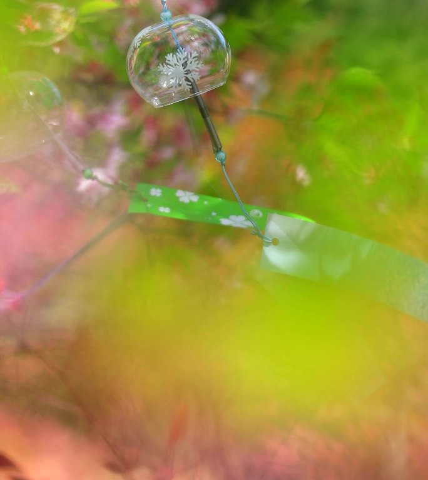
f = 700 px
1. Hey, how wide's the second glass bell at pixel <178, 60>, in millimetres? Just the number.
77
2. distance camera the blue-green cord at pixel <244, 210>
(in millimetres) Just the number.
579
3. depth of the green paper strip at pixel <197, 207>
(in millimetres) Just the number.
588
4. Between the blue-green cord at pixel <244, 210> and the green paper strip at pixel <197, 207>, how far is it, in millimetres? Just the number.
41
